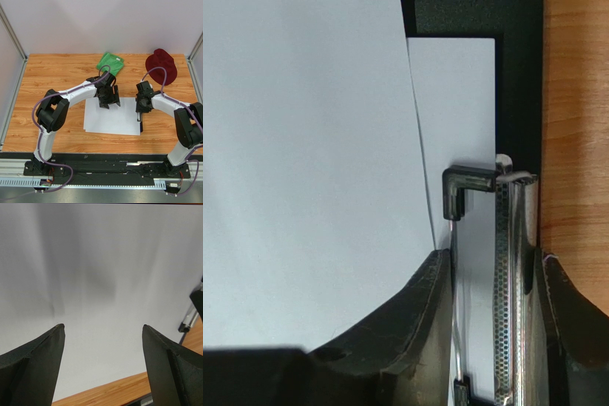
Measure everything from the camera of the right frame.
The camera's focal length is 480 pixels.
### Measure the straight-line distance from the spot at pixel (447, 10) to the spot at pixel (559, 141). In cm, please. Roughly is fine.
5cm

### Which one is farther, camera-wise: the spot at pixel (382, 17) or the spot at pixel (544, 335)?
the spot at pixel (382, 17)

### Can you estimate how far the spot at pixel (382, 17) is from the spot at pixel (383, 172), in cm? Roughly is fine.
4cm

